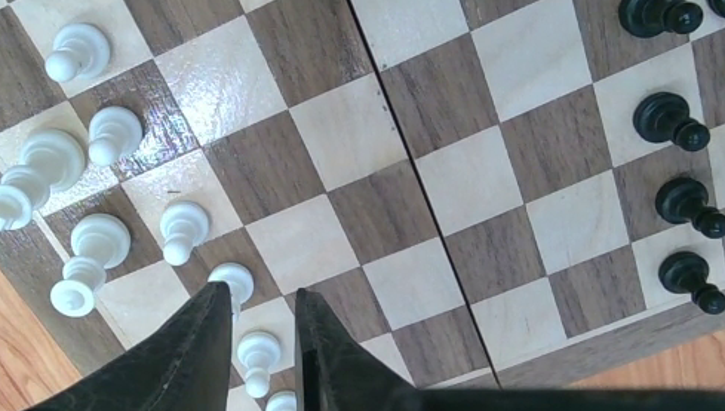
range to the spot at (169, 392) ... 3.2 in
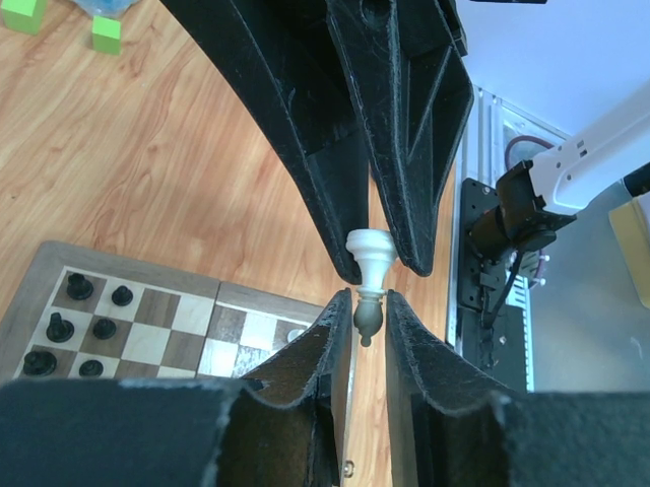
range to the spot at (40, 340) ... 13.8 in
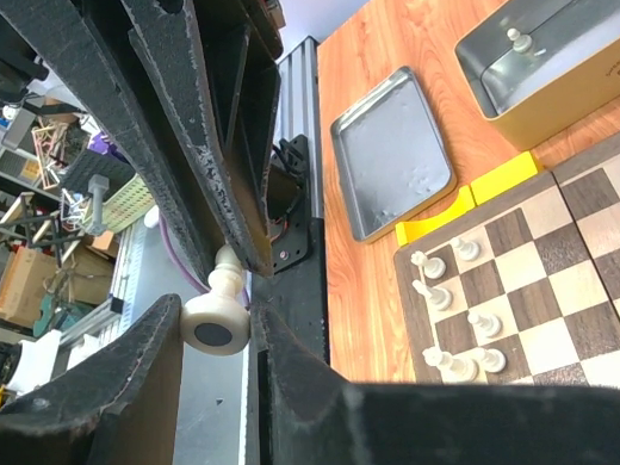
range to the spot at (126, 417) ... 2.8 in
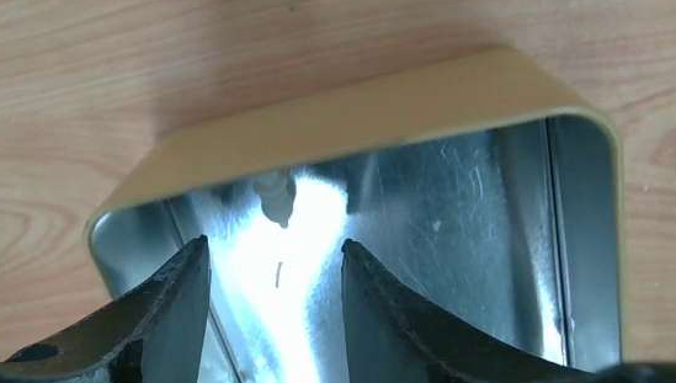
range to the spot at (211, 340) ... 7.5 in
